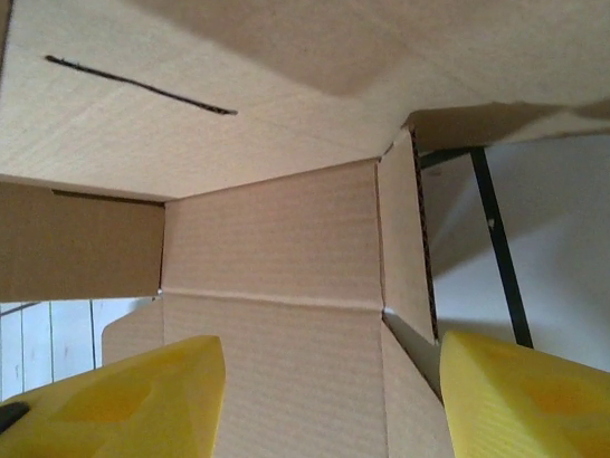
In image terms, is the plain brown corrugated paper box located at [279, 267] left of the end effector?
yes
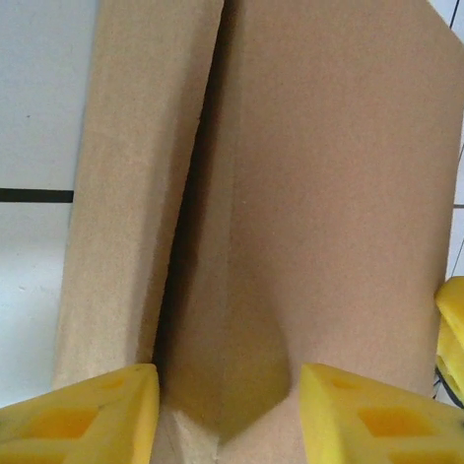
In image terms, is the creased cardboard located at [154, 46] left of the end effector?
yes
